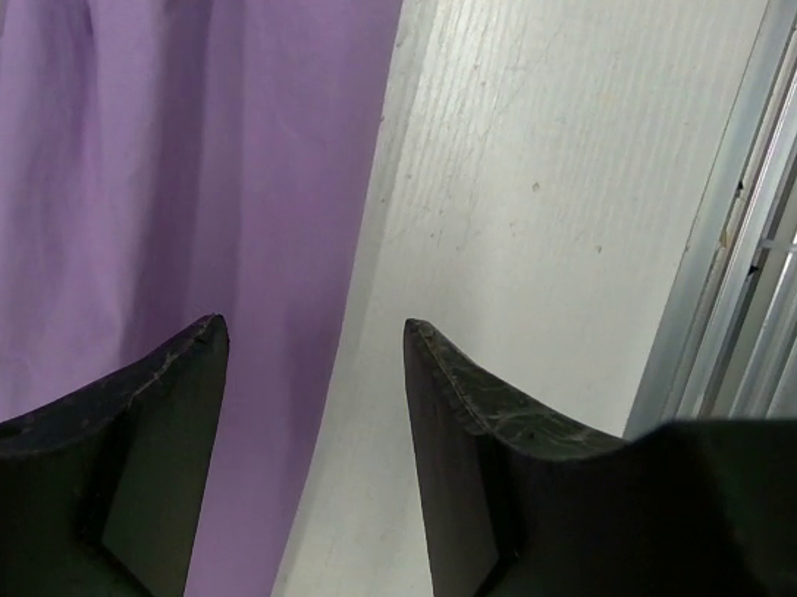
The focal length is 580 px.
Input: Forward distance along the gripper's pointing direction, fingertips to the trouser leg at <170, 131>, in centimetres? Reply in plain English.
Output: Around 7.4 centimetres forward.
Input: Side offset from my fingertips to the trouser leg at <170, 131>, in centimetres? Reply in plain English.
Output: From here, 4.9 centimetres to the left.
